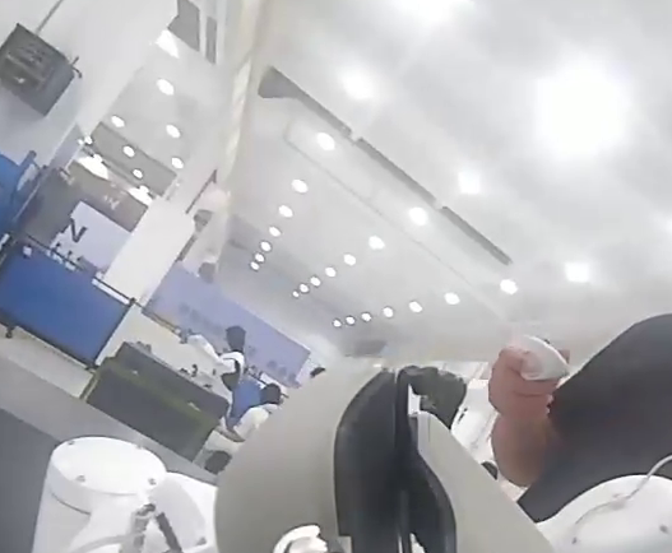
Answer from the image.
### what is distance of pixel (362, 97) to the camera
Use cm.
~773.9 centimeters

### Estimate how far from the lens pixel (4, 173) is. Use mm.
~5999 millimeters

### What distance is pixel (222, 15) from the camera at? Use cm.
~721.7 centimeters

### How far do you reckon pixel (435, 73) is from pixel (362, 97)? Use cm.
~105.9 centimeters

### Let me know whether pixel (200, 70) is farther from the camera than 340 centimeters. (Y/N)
Y

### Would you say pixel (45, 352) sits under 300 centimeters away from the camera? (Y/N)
N

